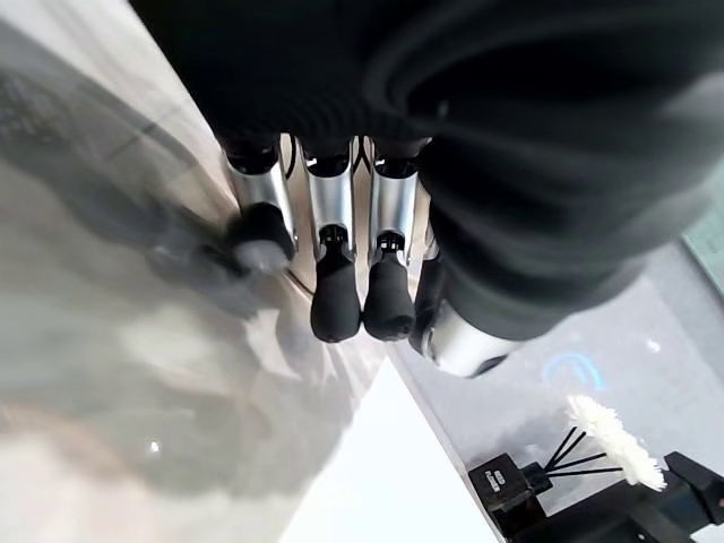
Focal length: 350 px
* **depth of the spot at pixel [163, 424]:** 6 centimetres
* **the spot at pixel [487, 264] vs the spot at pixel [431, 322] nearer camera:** The spot at pixel [487, 264]
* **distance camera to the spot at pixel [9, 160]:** 8 centimetres
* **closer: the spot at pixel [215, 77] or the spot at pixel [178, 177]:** The spot at pixel [215, 77]
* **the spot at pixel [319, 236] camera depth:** 14 centimetres
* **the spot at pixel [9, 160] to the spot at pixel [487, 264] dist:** 10 centimetres
